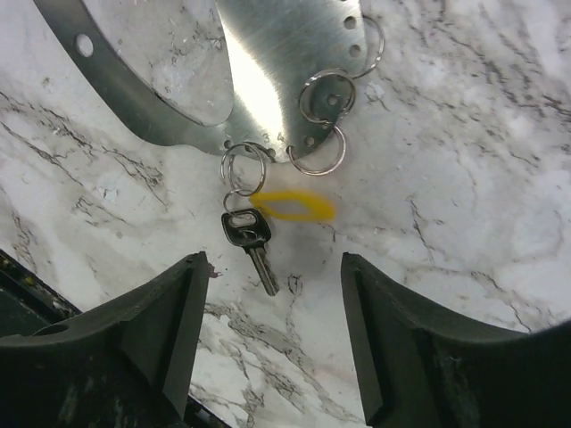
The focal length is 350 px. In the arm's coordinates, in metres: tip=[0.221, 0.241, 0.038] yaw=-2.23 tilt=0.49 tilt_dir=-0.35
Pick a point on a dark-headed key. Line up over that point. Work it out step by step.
Dark-headed key: pixel (246, 229)
Where the gripper would land: (285, 234)
Error right in the image: about -0.019 m
Error up in the image: about 0.003 m
Image right, in the arm's axes = (cos(yaw), sin(yaw)) = (cos(-2.23), sin(-2.23)) = (-0.612, -0.790)
Image up, in the arm's axes = (-sin(yaw), cos(yaw)) = (0.790, -0.612)
Move = error right * image right + error up * image up = -0.019 * (-0.612, -0.790) + 0.003 * (0.790, -0.612) = (0.014, 0.013) m
Goal = tip + move = (0.221, 0.241) + (0.014, 0.013) = (0.235, 0.254) m
Length of the move = sqrt(0.014^2 + 0.013^2) = 0.019 m
Lined up before the move (within 0.02 m)? 0.019 < 0.02, so yes
